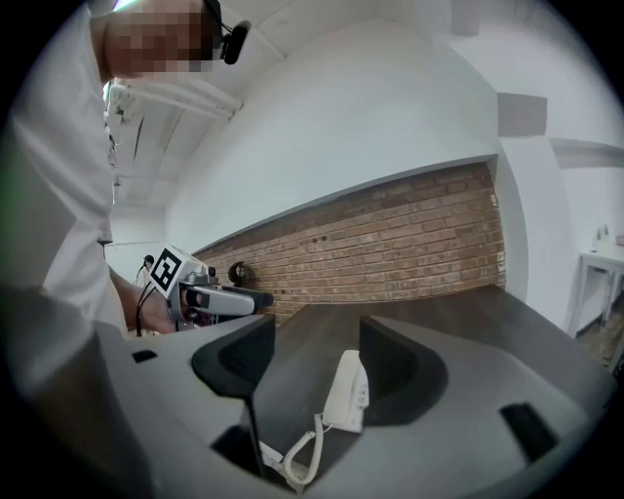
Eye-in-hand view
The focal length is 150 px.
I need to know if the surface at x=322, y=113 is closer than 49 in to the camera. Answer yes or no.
yes

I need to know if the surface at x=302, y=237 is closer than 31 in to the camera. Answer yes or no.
no

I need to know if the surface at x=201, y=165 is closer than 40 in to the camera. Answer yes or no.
no

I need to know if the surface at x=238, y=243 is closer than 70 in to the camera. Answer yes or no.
yes

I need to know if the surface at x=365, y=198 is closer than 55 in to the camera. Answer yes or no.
yes

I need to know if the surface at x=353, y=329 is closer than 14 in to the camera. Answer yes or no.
no

